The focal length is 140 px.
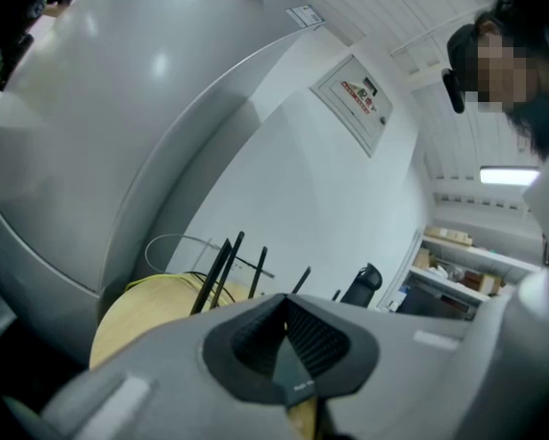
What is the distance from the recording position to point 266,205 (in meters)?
0.52

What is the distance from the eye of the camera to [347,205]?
24.80 inches

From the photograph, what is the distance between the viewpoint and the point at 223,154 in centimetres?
60.4

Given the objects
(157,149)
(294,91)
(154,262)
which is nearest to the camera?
(157,149)

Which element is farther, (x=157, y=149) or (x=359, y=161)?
(x=359, y=161)

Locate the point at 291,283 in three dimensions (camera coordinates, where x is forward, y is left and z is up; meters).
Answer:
(0.614, -0.077, -0.285)

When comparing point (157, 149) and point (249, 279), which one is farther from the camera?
point (249, 279)

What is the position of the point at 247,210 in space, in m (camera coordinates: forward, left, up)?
(0.507, 0.095, 0.034)

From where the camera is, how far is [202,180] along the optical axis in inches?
23.30

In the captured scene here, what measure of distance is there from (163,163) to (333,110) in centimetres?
66.7

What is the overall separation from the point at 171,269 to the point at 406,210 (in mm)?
1745

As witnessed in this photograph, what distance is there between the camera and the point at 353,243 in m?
0.68

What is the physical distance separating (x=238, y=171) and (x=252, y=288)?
14.70 inches

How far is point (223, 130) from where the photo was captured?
1.933ft

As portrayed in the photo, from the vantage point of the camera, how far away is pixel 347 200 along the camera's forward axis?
626mm

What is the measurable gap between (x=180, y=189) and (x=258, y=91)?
2.006ft

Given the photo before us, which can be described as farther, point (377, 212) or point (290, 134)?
point (377, 212)

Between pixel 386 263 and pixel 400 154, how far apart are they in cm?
92.5

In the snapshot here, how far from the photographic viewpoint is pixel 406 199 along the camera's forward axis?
104.8cm

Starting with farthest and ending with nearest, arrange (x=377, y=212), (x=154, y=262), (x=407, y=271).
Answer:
(x=407, y=271)
(x=377, y=212)
(x=154, y=262)

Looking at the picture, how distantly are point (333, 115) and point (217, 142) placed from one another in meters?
0.53

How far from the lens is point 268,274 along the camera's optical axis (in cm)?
57.0

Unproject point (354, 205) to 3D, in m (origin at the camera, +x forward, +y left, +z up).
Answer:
(0.644, -0.383, 0.071)
